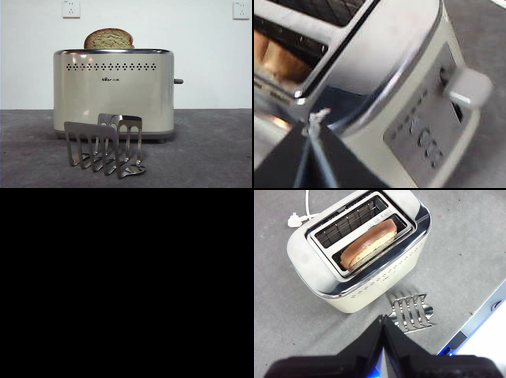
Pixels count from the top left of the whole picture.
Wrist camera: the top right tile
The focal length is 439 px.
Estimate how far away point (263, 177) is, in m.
0.092
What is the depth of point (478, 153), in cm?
39.9
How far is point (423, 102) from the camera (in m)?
0.301
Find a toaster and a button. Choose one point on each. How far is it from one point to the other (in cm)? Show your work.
Toaster: at (387, 48), depth ≈ 28.4 cm
Button: at (467, 89), depth ≈ 29.5 cm
Offset in the image plane ≈ 6.2 cm
Depth offset = 29.5 − 28.4 = 1.1 cm
Total distance = √(offset in the image plane² + depth offset²) = √(6.2² + 1.1²) = 6.3 cm
